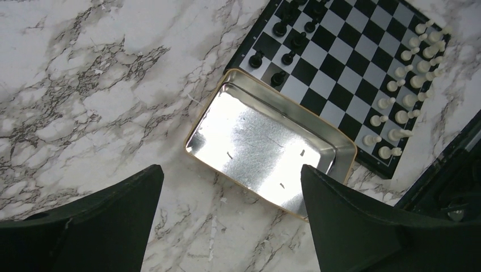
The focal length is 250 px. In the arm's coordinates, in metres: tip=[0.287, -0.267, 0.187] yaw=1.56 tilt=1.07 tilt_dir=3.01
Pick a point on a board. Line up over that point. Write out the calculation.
Board: at (346, 62)
Going straight down, the gripper lands at: (207, 177)
Gap right in the picture ≈ 0.196 m
Gap up in the picture ≈ 0.168 m
Picture right, in the arm's axes = (cos(yaw), sin(yaw)) = (cos(1.56), sin(1.56)) = (0.011, 1.000)
Picture up, in the arm's axes = (-sin(yaw), cos(yaw)) = (-1.000, 0.011)
Move = gap right × picture right + gap up × picture up = 0.196 × (0.011, 1.000) + 0.168 × (-1.000, 0.011) = (-0.166, 0.198) m
Goal = tip + move = (0.287, -0.267) + (-0.166, 0.198) = (0.121, -0.069) m
Distance to move = √((-0.166)² + 0.198²) = 0.258 m
Lined up already (within 0.02 m)? 0.258 ≥ 0.02, so no
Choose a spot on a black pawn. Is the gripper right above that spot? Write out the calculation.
Black pawn: at (278, 77)
Going straight down, the gripper lands at: (207, 177)
Gap right in the picture ≈ 0.088 m
Gap up in the picture ≈ 0.132 m
Picture right, in the arm's axes = (cos(yaw), sin(yaw)) = (cos(1.56), sin(1.56)) = (0.011, 1.000)
Picture up, in the arm's axes = (-sin(yaw), cos(yaw)) = (-1.000, 0.011)
Move = gap right × picture right + gap up × picture up = 0.088 × (0.011, 1.000) + 0.132 × (-1.000, 0.011) = (-0.131, 0.089) m
Goal = tip + move = (0.287, -0.267) + (-0.131, 0.089) = (0.156, -0.178) m
Distance to move = √((-0.131)² + 0.089²) = 0.158 m
Lined up (within 0.02 m)? 0.158 ≥ 0.02, so no
